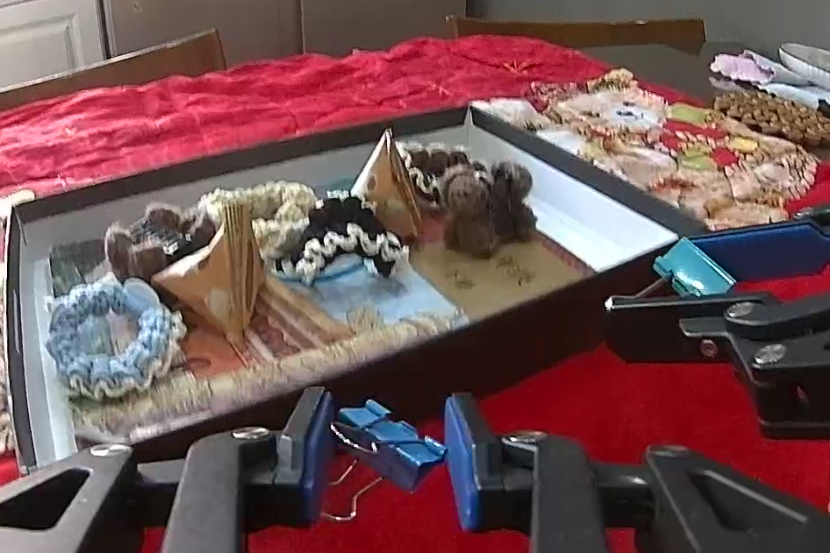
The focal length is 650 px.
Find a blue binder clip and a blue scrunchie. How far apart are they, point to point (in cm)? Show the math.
Blue binder clip: at (389, 445), depth ≈ 14.3 cm
Blue scrunchie: at (111, 336), depth ≈ 26.5 cm
Difference in the image plane ≈ 12.1 cm
Depth difference = 26.5 - 14.3 = 12.2 cm
Distance = sqrt(difference in the image plane^2 + depth difference^2) = sqrt(12.1^2 + 12.2^2) = 17.2 cm
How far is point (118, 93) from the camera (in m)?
0.569
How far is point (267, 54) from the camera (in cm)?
145.9
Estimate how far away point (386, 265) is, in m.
0.311
